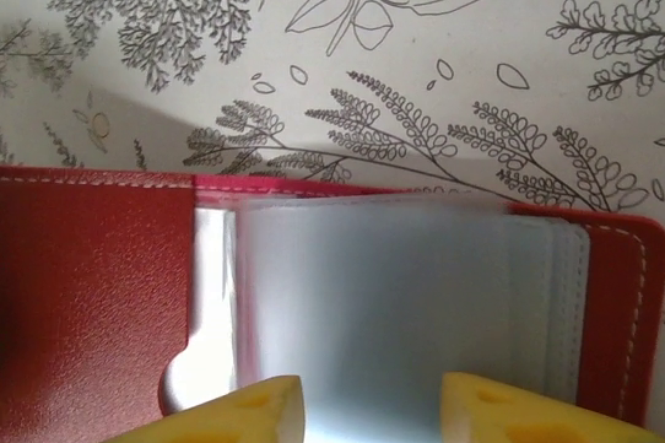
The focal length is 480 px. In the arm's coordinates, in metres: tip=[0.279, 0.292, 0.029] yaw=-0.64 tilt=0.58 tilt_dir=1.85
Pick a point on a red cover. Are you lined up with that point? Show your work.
Red cover: pixel (81, 253)
Spot straight below the gripper: (385, 383)
Gap right in the picture ~ -0.068 m
Gap up in the picture ~ 0.026 m
Picture right, in the arm's axes = (cos(yaw), sin(yaw)) = (cos(-0.64), sin(-0.64)) = (0.802, -0.597)
Picture up, in the arm's axes = (-sin(yaw), cos(yaw)) = (0.597, 0.802)
Move = gap right * picture right + gap up * picture up = -0.068 * (0.802, -0.597) + 0.026 * (0.597, 0.802) = (-0.039, 0.061) m
New position = tip + move = (0.279, 0.292) + (-0.039, 0.061) = (0.240, 0.353) m
Distance to move = sqrt((-0.039)**2 + 0.061**2) = 0.072 m
Lined up (within 0.02 m)? 0.072 >= 0.02, so no
